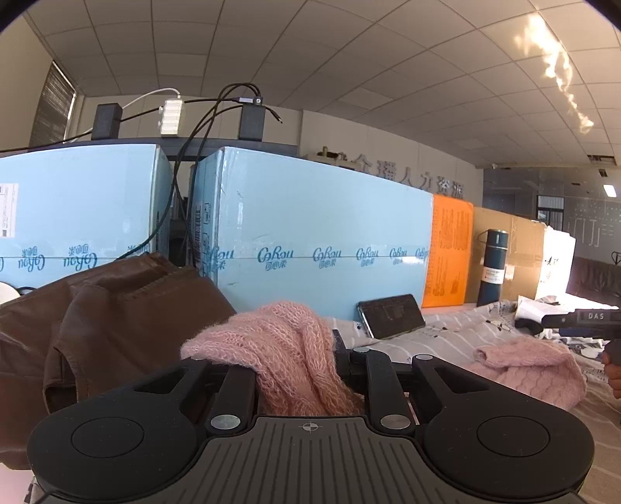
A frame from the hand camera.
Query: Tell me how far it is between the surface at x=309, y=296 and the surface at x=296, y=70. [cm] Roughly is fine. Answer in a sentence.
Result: The direct distance between the surface at x=309, y=296 and the surface at x=296, y=70 works out to 320 centimeters.
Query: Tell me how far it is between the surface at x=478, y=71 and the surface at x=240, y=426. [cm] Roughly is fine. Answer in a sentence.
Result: The direct distance between the surface at x=478, y=71 and the surface at x=240, y=426 works out to 326 centimeters.
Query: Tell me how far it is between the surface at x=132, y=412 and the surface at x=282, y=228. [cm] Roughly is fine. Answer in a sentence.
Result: The direct distance between the surface at x=132, y=412 and the surface at x=282, y=228 works out to 33 centimeters.
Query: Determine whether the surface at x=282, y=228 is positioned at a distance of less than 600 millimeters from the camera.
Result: Yes
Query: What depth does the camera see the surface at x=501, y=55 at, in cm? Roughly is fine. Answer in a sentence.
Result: The surface at x=501, y=55 appears at a camera distance of 162 centimeters.
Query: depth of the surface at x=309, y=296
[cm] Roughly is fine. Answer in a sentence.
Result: Relative to the camera, the surface at x=309, y=296 sits at a depth of 42 centimeters.
